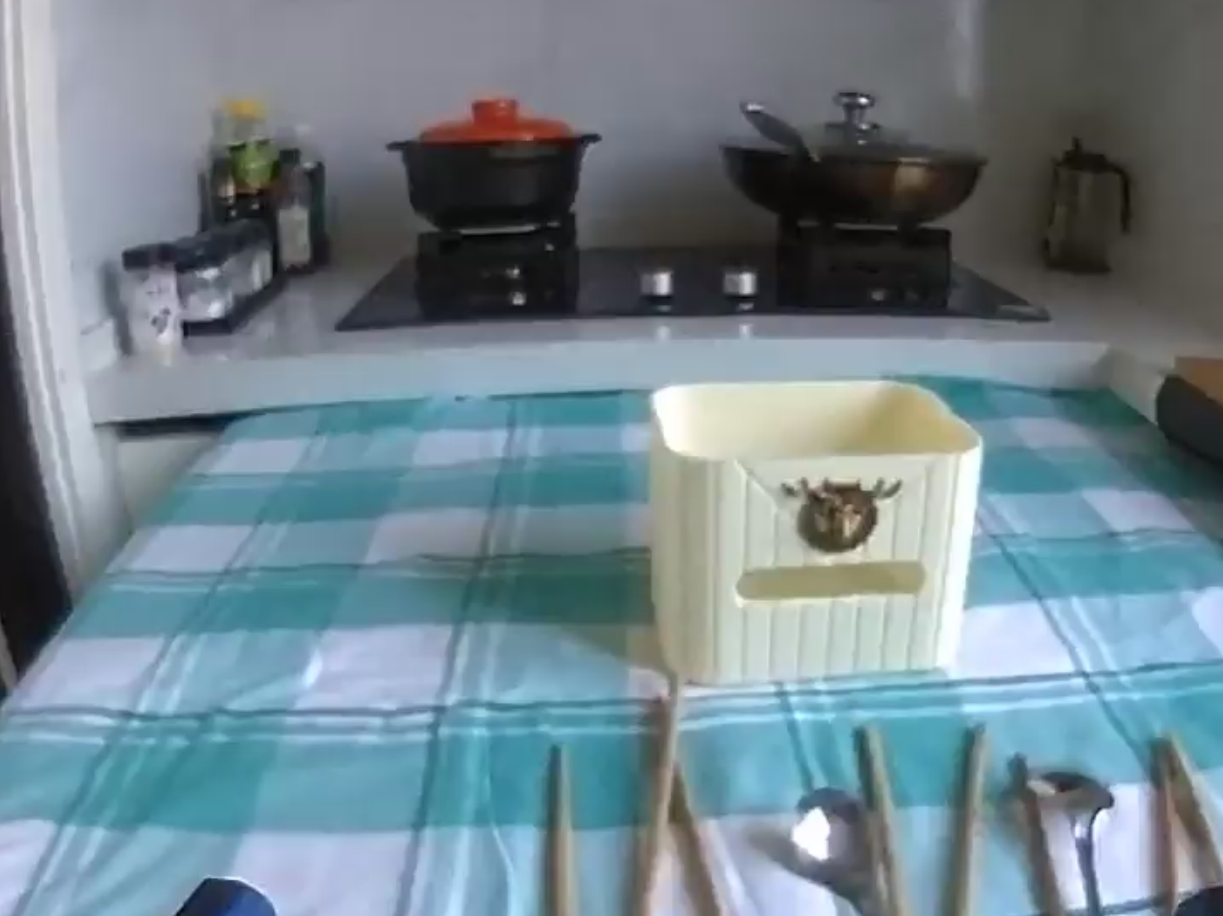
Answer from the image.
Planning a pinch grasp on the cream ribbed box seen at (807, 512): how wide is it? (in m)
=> It's about 0.16 m across.
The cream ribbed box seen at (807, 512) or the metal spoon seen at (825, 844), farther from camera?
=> The cream ribbed box is deeper.
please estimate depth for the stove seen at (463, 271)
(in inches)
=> Maybe 44 in.
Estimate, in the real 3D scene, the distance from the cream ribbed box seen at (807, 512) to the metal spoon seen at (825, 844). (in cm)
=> Somewhere around 16 cm.
